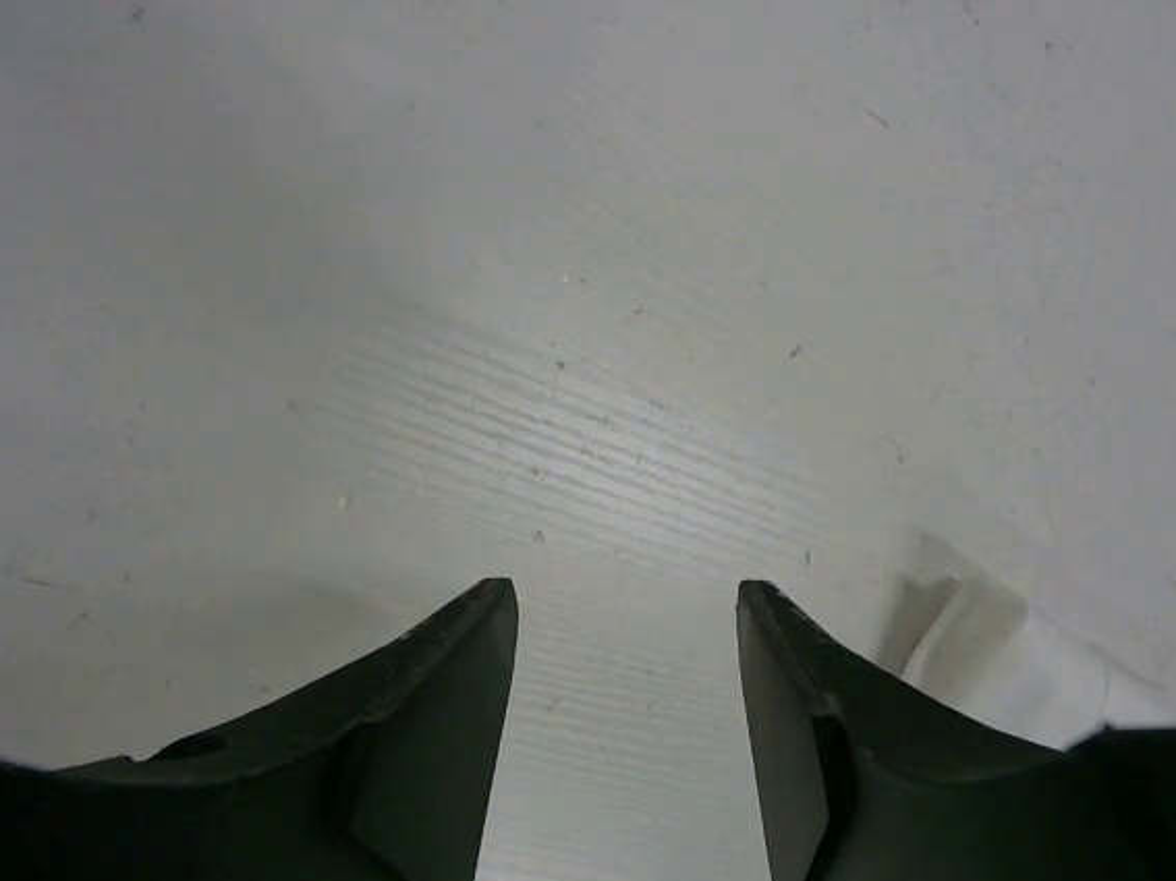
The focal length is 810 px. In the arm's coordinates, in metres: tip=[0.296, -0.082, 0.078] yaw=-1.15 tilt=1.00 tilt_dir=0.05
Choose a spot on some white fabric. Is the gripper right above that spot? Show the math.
White fabric: pixel (996, 654)
Spot straight below the gripper: (502, 579)
Error right in the image ≈ 0.161 m
Error up in the image ≈ -0.029 m
Image right, in the arm's axes = (cos(yaw), sin(yaw)) = (cos(-1.15), sin(-1.15)) = (0.408, -0.913)
Image up, in the arm's axes = (-sin(yaw), cos(yaw)) = (0.913, 0.408)
Move = error right * image right + error up * image up = 0.161 * (0.408, -0.913) + (-0.029) * (0.913, 0.408) = (0.039, -0.159) m
New position = tip + move = (0.296, -0.082) + (0.039, -0.159) = (0.335, -0.241) m
Length of the move = sqrt(0.039^2 + (-0.159)^2) = 0.164 m
Lined up (within 0.02 m)? 0.164 >= 0.02, so no
